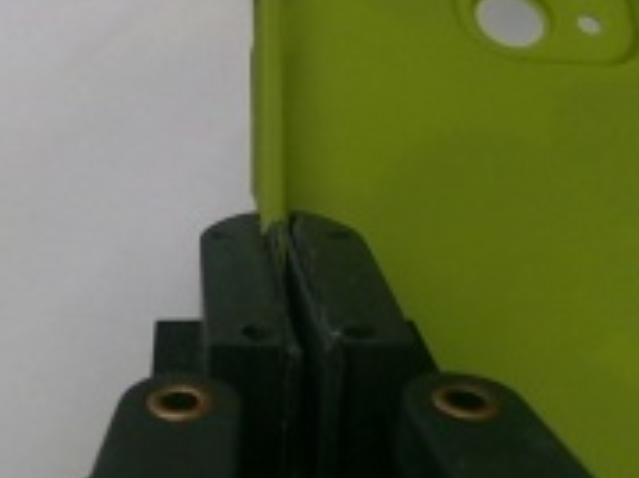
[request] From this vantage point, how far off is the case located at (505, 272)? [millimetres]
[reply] Roughly 109 mm.
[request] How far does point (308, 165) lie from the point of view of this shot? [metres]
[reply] 0.113 m, roughly.
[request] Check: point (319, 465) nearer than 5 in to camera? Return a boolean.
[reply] true
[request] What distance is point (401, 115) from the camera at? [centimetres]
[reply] Close to 12.1 cm.
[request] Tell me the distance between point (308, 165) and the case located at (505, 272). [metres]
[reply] They're about 0.030 m apart.
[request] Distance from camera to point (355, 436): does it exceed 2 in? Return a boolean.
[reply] true
